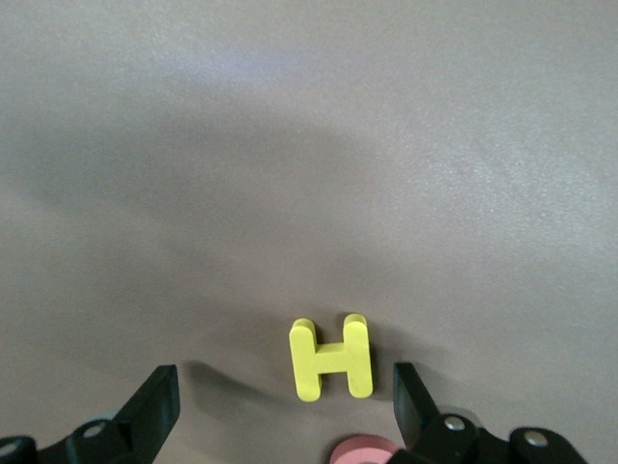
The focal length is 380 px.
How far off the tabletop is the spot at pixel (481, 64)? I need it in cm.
Relative to the tabletop, the height of the spot at pixel (481, 64) is 0.0cm.
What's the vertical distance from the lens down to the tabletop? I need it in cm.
The camera is 13.8cm above the tabletop.
